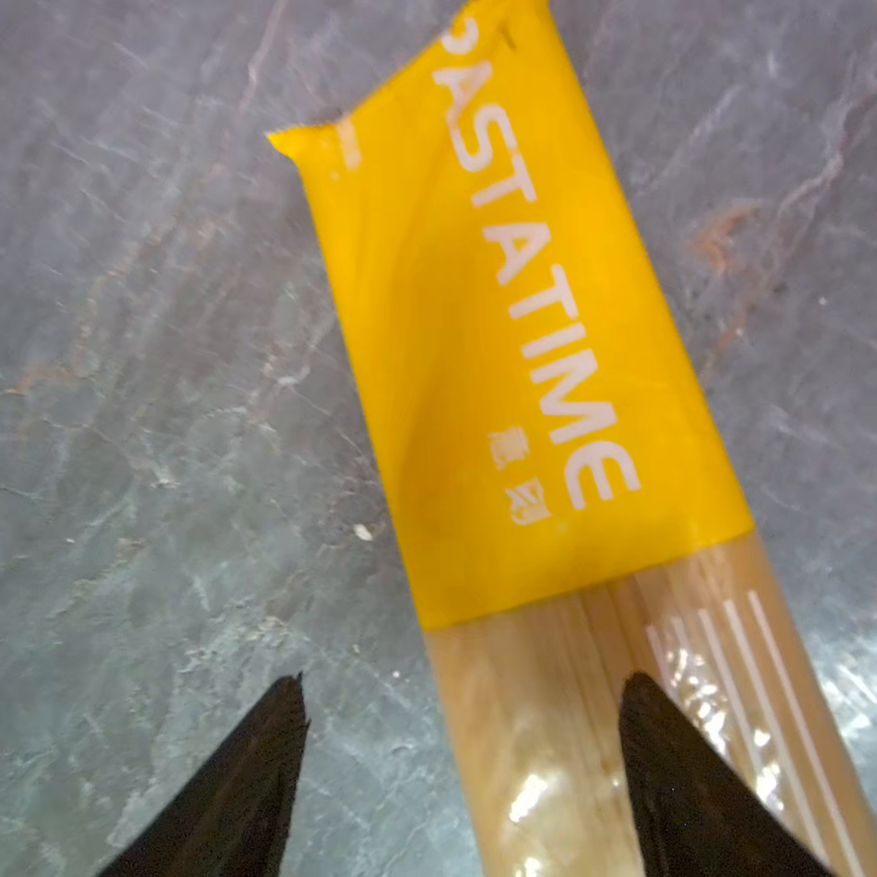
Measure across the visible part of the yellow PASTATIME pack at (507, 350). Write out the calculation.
Physical span ≈ 13.4 cm
Endpoints: (406, 68), (591, 584)
Span in pixels = √((591 − 406)² + (584 − 68)²) = 548 px
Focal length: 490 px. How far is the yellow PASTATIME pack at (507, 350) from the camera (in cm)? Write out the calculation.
Distance = focal length × physical span ÷ span in pixels = 490 × 13.4 ÷ 548 = 12.0 cm
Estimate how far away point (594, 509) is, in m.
0.109
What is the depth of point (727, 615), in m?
0.103
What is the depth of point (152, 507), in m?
0.176
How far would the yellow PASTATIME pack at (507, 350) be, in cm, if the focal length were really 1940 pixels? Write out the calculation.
Distance = focal length × physical span ÷ span in pixels = 1940 × 13.4 ÷ 548 = 47.4 cm
